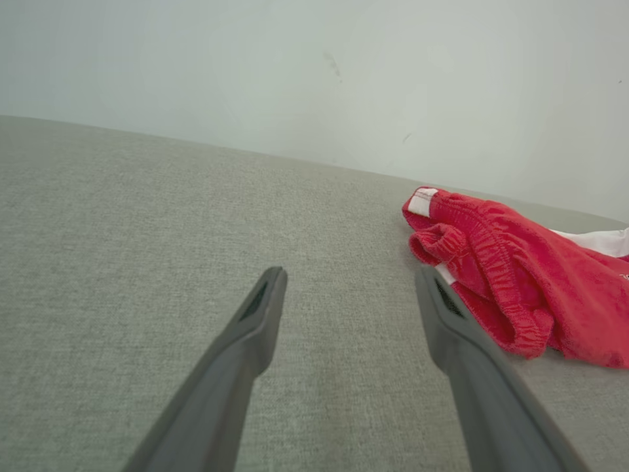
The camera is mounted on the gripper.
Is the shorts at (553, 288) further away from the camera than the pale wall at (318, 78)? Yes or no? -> no
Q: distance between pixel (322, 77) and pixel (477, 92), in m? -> My estimate is 0.275 meters.
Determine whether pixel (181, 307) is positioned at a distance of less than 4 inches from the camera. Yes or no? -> no
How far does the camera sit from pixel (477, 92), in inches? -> Somewhere near 21.1 inches.
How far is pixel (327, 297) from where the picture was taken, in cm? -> Maybe 18.7 centimeters.
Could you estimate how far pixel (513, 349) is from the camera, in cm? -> Roughly 17.1 centimeters from the viewpoint.
